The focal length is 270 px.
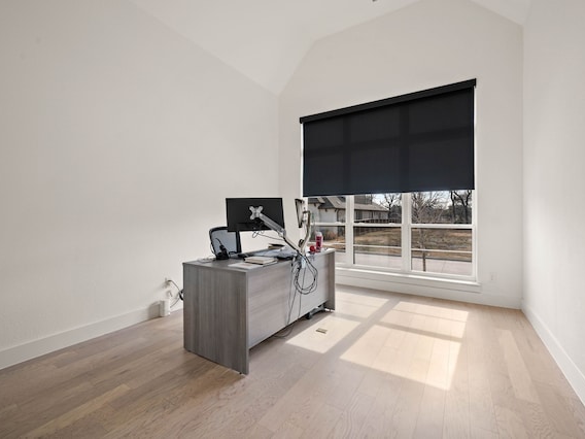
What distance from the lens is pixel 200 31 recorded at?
11.7ft

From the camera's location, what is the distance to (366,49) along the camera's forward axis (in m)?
4.22

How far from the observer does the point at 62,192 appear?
101 inches

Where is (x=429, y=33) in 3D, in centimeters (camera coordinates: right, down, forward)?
(192, -259, 371)

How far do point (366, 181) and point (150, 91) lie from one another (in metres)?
3.14

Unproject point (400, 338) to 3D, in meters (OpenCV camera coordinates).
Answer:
(1.04, 1.14, 2.57)

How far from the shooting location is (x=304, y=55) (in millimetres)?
4862

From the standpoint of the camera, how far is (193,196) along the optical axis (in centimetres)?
372

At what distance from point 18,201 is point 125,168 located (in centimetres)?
91

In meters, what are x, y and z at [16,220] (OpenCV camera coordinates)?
(-2.27, 0.00, 2.33)

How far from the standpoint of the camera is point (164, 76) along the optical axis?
11.1 ft

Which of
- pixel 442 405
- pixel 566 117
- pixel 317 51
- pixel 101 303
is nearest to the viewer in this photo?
pixel 442 405

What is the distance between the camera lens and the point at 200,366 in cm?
220

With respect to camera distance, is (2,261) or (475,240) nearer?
(2,261)

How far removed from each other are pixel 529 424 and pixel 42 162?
402cm

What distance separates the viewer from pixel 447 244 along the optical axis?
3819mm

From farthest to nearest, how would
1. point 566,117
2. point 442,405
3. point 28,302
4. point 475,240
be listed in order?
point 475,240, point 28,302, point 566,117, point 442,405

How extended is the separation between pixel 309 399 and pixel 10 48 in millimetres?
3550

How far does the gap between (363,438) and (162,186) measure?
10.4ft

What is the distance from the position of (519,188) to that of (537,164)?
640mm

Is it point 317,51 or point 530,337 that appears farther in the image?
point 317,51

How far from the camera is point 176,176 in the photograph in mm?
3517

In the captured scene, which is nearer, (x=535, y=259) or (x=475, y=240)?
(x=535, y=259)
